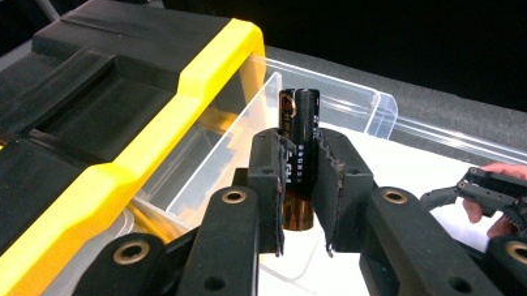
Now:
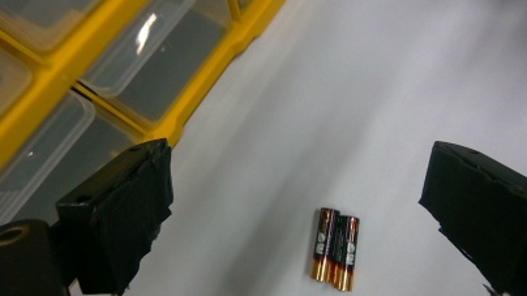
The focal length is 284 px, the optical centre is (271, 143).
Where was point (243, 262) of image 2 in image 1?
out of view
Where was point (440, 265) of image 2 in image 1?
out of view
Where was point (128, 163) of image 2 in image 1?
on the gripper
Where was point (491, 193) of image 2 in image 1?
on the gripper
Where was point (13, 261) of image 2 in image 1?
on the gripper
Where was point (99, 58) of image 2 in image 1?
out of view
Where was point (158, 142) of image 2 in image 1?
on the gripper
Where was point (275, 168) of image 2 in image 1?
out of view
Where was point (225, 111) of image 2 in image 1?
out of view
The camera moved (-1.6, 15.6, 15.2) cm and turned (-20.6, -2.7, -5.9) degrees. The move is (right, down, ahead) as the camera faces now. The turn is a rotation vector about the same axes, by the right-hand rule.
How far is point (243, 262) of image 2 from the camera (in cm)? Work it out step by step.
Match in image 1: out of view, so can't triangulate
Depth ≈ 20.7 cm
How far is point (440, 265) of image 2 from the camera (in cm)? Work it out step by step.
Match in image 1: out of view, so can't triangulate
Depth ≈ 19.7 cm
